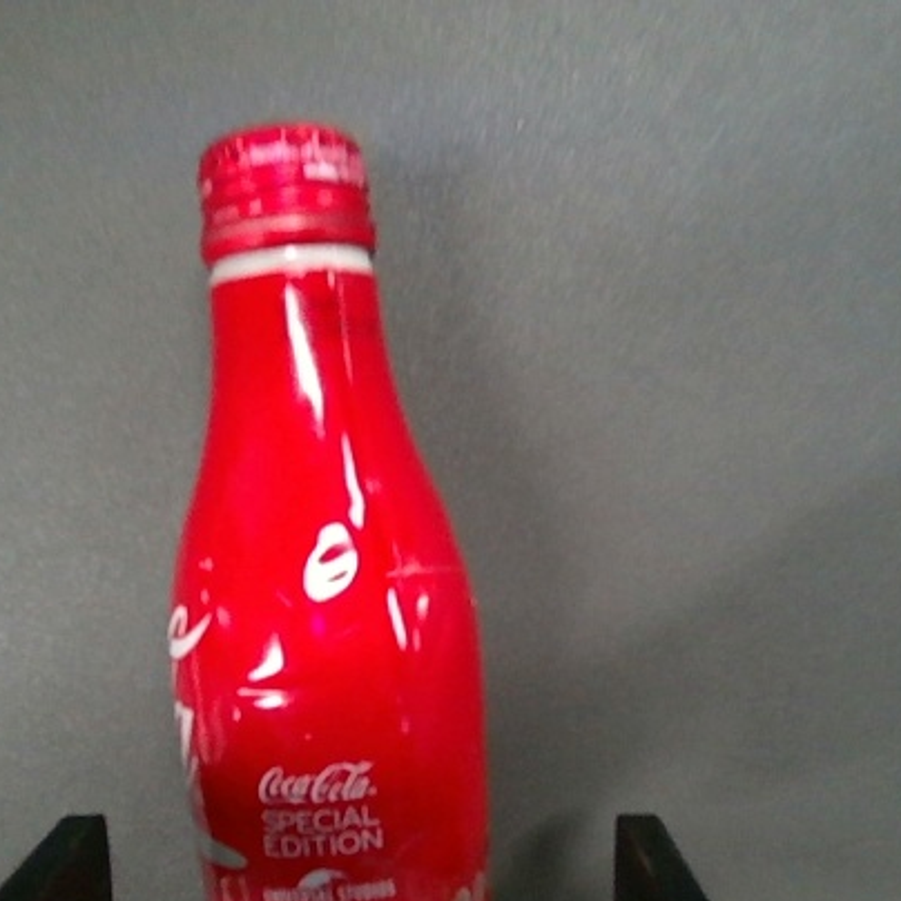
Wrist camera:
[INFO] finger-to-bottle at (324,656) gap: 5.5cm
